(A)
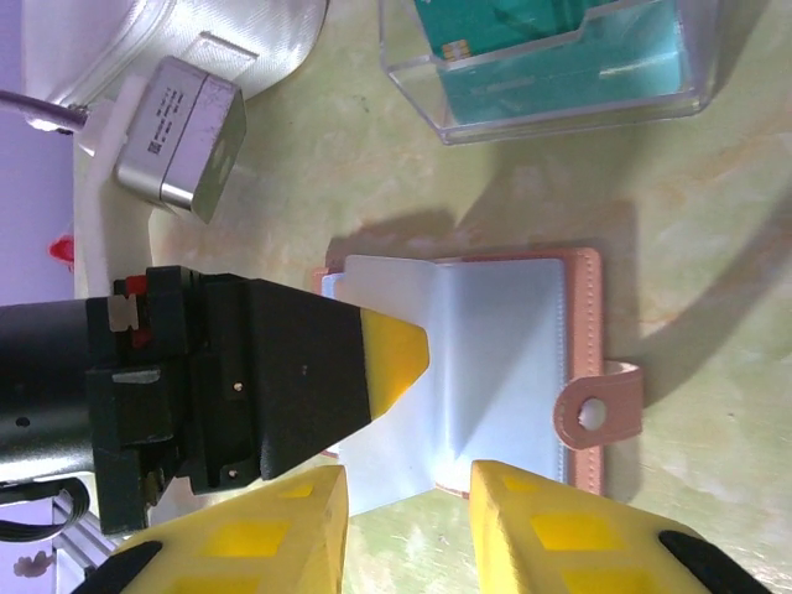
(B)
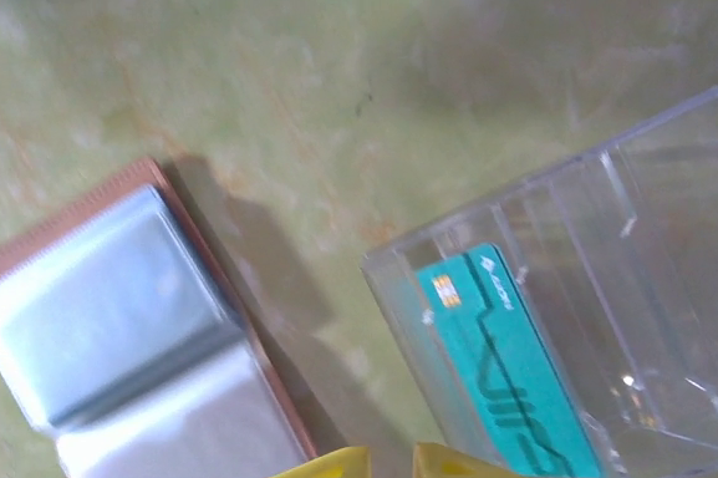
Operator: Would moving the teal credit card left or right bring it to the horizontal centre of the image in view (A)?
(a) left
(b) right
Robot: (a)
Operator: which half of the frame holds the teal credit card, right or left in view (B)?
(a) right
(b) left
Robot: (a)
